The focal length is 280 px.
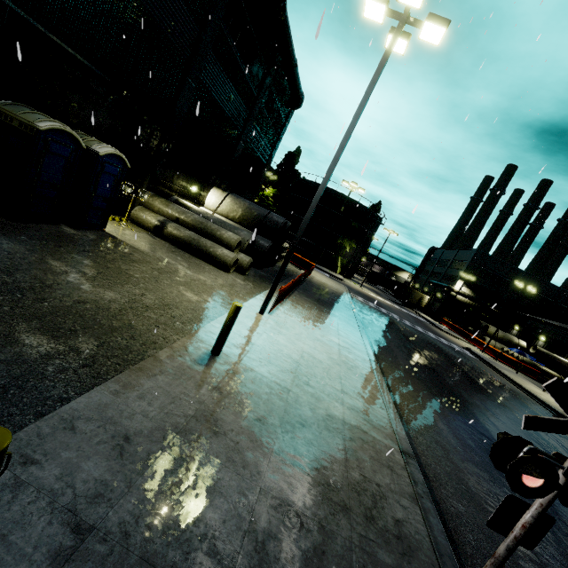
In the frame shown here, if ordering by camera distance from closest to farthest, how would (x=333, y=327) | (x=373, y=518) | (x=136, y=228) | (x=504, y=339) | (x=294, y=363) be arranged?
(x=373, y=518) → (x=294, y=363) → (x=333, y=327) → (x=136, y=228) → (x=504, y=339)

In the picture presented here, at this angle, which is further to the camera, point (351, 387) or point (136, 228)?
point (136, 228)

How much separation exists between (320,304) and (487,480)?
10483 millimetres

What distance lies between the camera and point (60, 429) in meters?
3.06

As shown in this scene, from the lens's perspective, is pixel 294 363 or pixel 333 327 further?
pixel 333 327

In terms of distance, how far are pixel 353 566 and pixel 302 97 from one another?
2891cm

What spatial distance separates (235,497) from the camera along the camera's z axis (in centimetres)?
325

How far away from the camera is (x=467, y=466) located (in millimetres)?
7016

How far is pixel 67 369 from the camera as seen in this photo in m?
4.04

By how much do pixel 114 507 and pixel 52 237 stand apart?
8.21m

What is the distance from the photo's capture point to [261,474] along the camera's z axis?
3703 millimetres

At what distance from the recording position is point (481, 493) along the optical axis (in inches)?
243

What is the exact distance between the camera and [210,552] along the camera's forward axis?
264 centimetres

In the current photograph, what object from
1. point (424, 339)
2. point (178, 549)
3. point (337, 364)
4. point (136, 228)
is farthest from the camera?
point (424, 339)

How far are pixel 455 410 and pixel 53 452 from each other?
12.1 meters

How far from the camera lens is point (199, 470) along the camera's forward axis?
3352 millimetres

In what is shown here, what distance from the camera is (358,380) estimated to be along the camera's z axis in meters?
8.24

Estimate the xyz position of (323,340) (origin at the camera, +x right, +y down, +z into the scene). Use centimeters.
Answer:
(143, 204, 1028)

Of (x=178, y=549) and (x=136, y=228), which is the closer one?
(x=178, y=549)

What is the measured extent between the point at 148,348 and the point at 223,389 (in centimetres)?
165

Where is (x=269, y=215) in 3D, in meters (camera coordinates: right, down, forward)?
(-0.99, -4.65, 19.22)

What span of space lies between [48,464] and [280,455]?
2.74 m

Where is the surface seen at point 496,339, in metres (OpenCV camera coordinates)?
(30.80, 8.04, 41.16)
